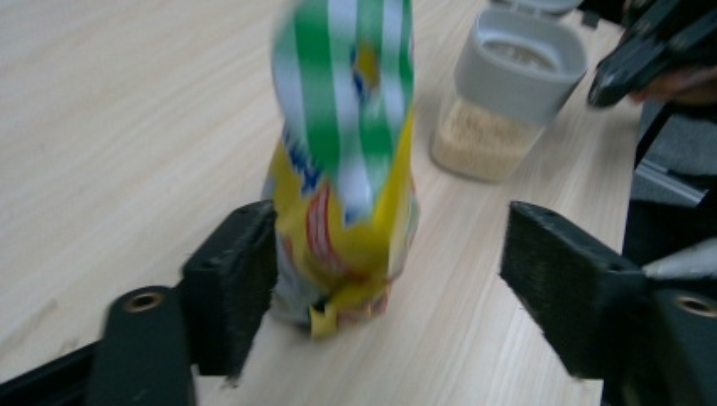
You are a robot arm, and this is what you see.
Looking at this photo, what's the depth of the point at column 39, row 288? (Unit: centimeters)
Around 20.6 cm
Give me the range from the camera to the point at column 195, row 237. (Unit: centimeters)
Around 23.6 cm
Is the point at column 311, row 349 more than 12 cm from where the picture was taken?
Yep
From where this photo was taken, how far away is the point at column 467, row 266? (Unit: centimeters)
Around 25.1 cm
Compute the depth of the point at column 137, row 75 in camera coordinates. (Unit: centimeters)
Around 31.9 cm
